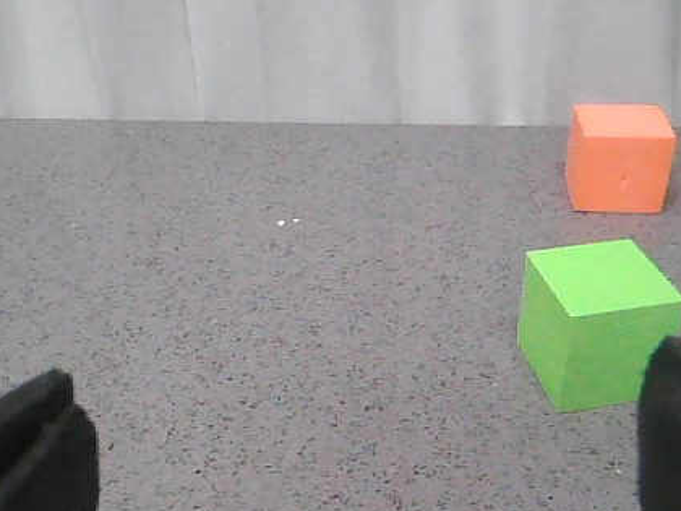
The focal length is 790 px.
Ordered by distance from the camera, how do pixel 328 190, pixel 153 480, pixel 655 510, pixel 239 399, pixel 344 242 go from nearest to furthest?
pixel 655 510 → pixel 153 480 → pixel 239 399 → pixel 344 242 → pixel 328 190

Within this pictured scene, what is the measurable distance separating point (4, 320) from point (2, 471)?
17.55 inches

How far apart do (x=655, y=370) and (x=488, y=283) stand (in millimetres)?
407

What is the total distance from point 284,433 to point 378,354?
7.7cm

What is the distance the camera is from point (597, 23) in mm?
657

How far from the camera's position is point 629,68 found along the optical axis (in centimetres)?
67.3

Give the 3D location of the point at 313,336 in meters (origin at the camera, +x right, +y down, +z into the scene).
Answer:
(-0.015, 0.047, 0.464)

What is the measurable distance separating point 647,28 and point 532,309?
35.5 centimetres

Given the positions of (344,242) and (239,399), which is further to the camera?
(344,242)

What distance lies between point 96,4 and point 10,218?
216mm

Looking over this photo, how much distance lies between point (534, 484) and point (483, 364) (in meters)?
0.086

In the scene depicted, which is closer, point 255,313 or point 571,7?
point 255,313

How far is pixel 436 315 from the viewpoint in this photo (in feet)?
1.562

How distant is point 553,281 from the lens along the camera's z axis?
1.289 feet

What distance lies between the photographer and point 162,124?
740mm

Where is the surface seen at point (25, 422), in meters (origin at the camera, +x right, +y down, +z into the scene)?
(-0.032, 0.017, 0.084)

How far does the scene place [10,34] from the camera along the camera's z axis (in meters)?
0.728

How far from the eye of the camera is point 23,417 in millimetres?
83

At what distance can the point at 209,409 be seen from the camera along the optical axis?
41.7 centimetres

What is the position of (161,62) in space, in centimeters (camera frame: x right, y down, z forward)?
(-15.8, -17.1, 72.0)

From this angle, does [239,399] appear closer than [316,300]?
Yes

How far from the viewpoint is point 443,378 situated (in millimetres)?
427

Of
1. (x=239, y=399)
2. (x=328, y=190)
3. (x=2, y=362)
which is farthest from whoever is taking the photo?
(x=328, y=190)
